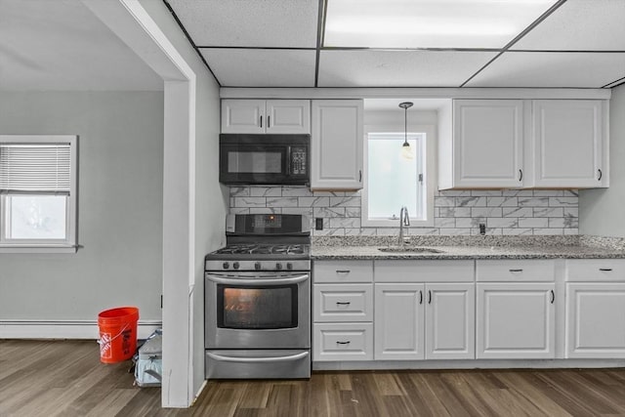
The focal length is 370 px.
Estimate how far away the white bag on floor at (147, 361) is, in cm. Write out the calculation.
Edge pixels: (156, 329), (155, 386)
Physical size ≈ 39.3 cm
Size in pixels = sqrt((156 - 155)^2 + (386 - 329)^2) = 57 px
Distance = focal length * physical size / size in pixels = 370 * 39.3 / 57 = 255.1 cm
